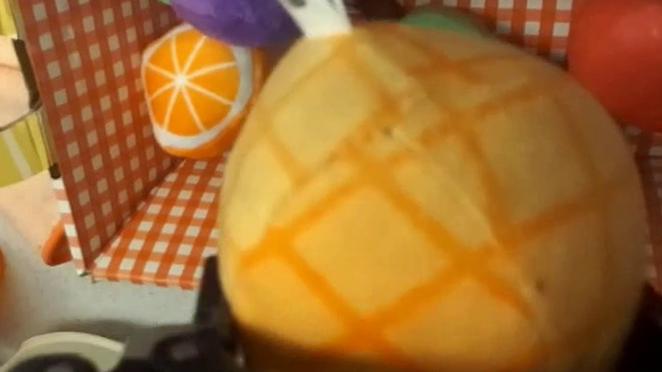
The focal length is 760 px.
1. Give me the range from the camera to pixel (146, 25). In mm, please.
303 millimetres
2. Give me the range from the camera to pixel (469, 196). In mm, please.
123 millimetres
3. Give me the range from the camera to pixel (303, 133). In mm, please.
131 millimetres
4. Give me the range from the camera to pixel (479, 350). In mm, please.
123 millimetres
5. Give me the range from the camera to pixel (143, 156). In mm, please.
316 millimetres
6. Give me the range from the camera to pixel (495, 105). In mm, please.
131 millimetres
